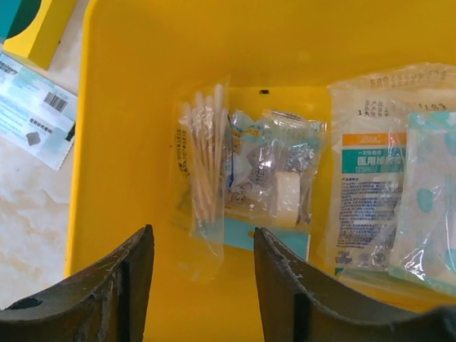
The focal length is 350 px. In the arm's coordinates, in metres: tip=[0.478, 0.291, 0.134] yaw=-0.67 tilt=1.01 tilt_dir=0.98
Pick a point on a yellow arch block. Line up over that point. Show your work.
Yellow arch block: at (33, 45)
Where the gripper would land: (216, 234)
Gap right in the picture ≈ -0.143 m
Gap up in the picture ≈ 0.142 m
Picture right, in the arm's axes = (cos(yaw), sin(yaw)) = (cos(-0.67), sin(-0.67)) = (0.784, -0.621)
Picture up, in the arm's axes = (-sin(yaw), cos(yaw)) = (0.621, 0.784)
Move = gap right × picture right + gap up × picture up = -0.143 × (0.784, -0.621) + 0.142 × (0.621, 0.784) = (-0.024, 0.200) m
Target = tip + move = (0.478, 0.291) + (-0.024, 0.200) = (0.454, 0.491) m
Length of the move = √((-0.024)² + 0.200²) = 0.201 m
Already lined up (within 0.02 m)? 0.201 ≥ 0.02, so no
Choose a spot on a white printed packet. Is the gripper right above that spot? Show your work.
White printed packet: at (20, 104)
Where the gripper would land: (216, 234)
Gap right in the picture ≈ -0.166 m
Gap up in the picture ≈ 0.105 m
Picture right, in the arm's axes = (cos(yaw), sin(yaw)) = (cos(-0.67), sin(-0.67)) = (0.784, -0.621)
Picture up, in the arm's axes = (-sin(yaw), cos(yaw)) = (0.621, 0.784)
Move = gap right × picture right + gap up × picture up = -0.166 × (0.784, -0.621) + 0.105 × (0.621, 0.784) = (-0.065, 0.185) m
Target = tip + move = (0.478, 0.291) + (-0.065, 0.185) = (0.413, 0.476) m
Length of the move = √((-0.065)² + 0.185²) = 0.196 m
Lined up (within 0.02 m)? 0.196 ≥ 0.02, so no
